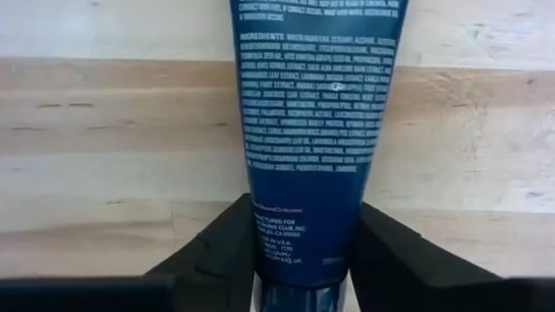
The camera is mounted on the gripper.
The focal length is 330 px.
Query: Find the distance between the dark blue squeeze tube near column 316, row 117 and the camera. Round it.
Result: 8 cm
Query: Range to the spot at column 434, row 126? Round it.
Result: 10 cm
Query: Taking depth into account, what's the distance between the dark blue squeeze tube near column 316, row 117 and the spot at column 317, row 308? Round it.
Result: 5 cm
